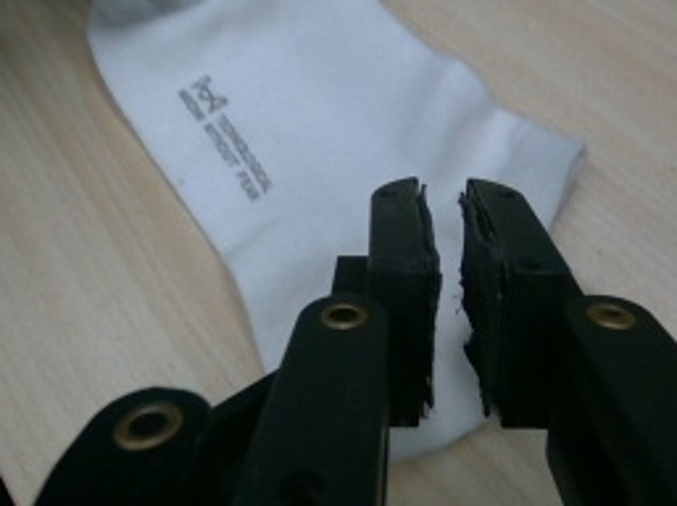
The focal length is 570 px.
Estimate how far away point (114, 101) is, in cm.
16.8
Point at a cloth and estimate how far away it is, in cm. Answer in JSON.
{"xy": [293, 104], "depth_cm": 16.3}
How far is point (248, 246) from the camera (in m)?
0.144
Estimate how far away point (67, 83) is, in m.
0.173
